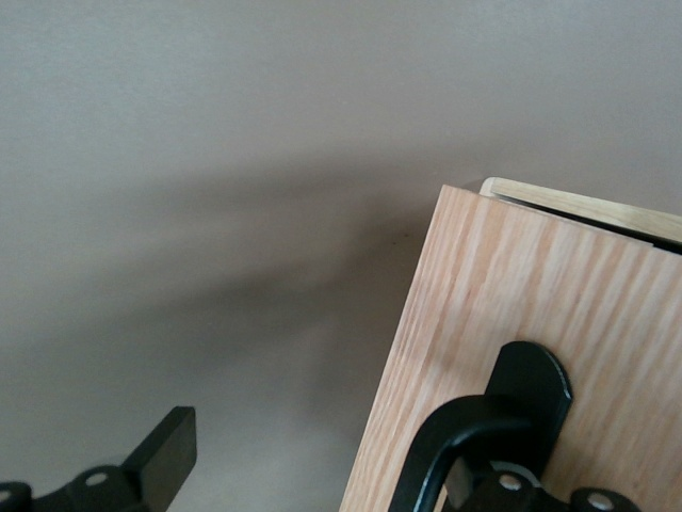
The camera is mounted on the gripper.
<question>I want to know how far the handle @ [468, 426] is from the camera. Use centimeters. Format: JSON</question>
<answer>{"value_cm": 12.9}</answer>
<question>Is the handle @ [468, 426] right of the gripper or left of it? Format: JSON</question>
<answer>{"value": "right"}</answer>
